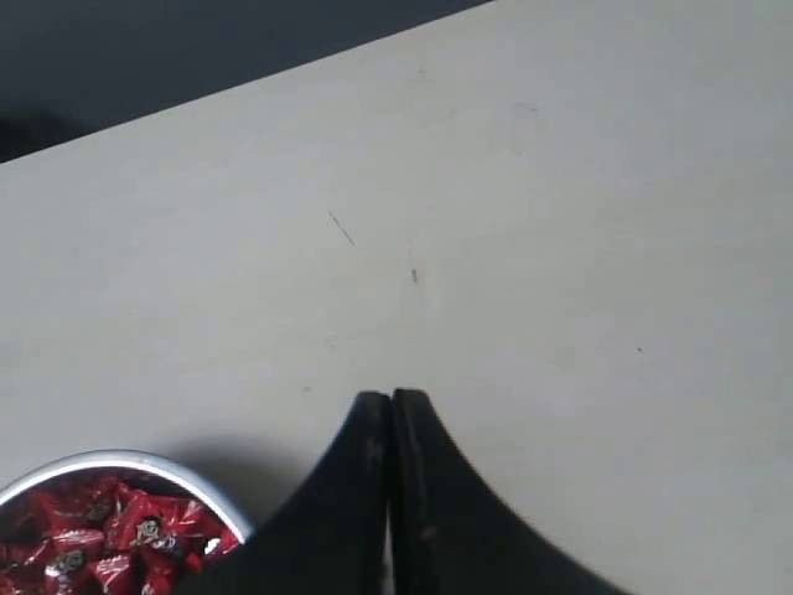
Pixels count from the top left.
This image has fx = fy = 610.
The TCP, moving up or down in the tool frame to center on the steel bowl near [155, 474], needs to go 117 mm down.
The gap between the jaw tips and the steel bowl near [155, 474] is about 211 mm.
